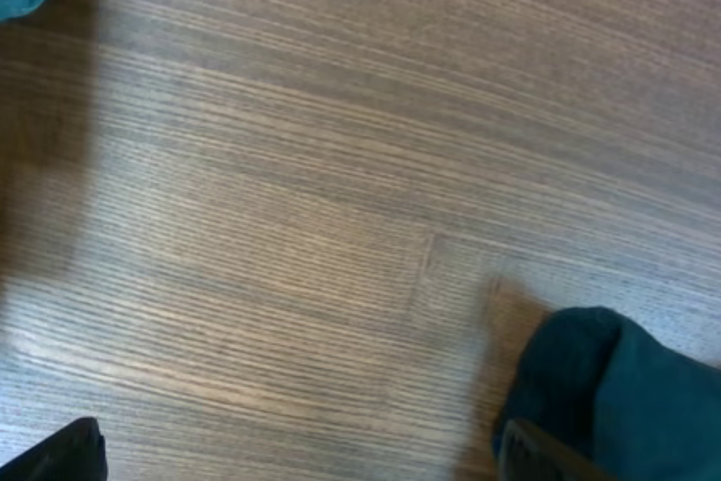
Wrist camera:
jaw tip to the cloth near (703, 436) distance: 228 millimeters
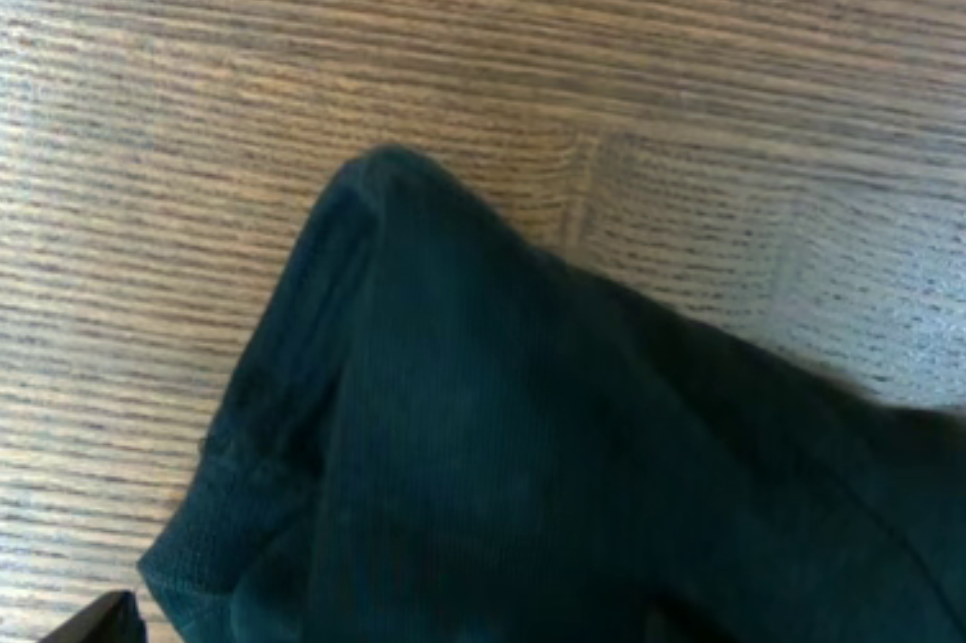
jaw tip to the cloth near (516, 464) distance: 31 millimeters
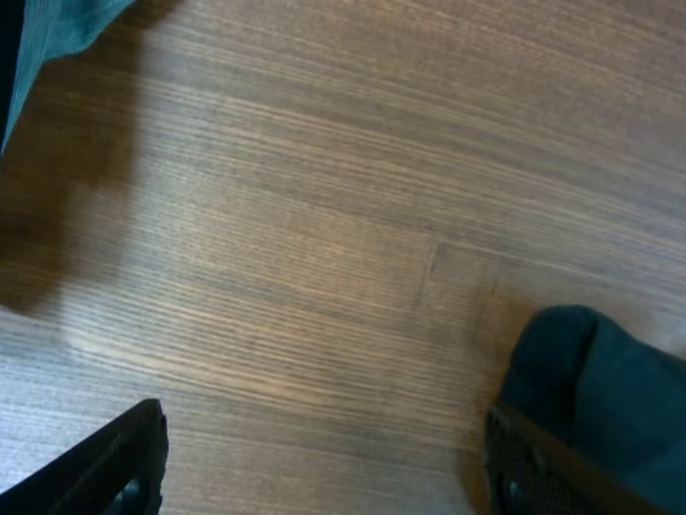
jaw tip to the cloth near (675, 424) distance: 230 millimeters
